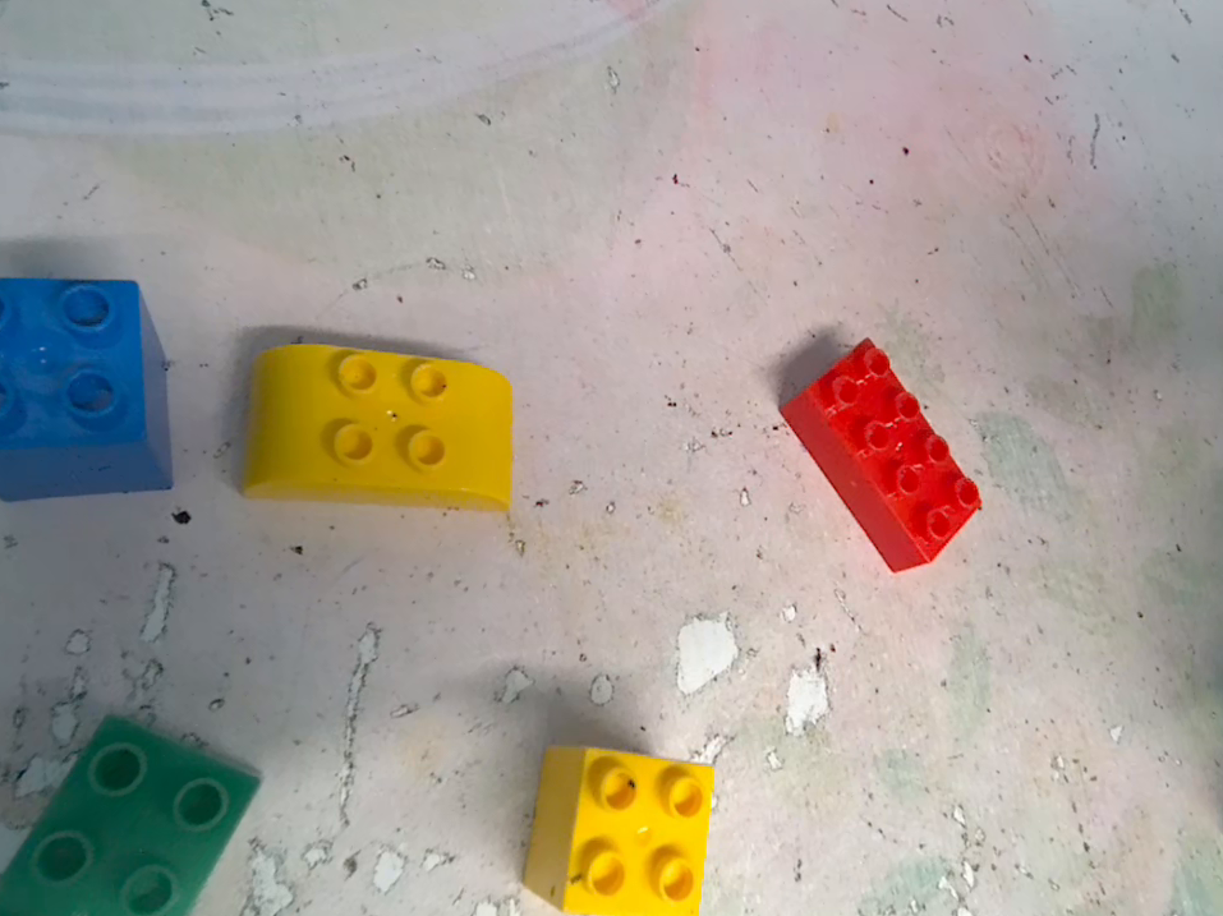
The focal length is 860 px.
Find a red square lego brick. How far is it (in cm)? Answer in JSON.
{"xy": [860, 427], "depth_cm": 26.5}
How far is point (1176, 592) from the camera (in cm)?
33.7
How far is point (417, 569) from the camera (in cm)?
22.0
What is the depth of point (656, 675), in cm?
24.0
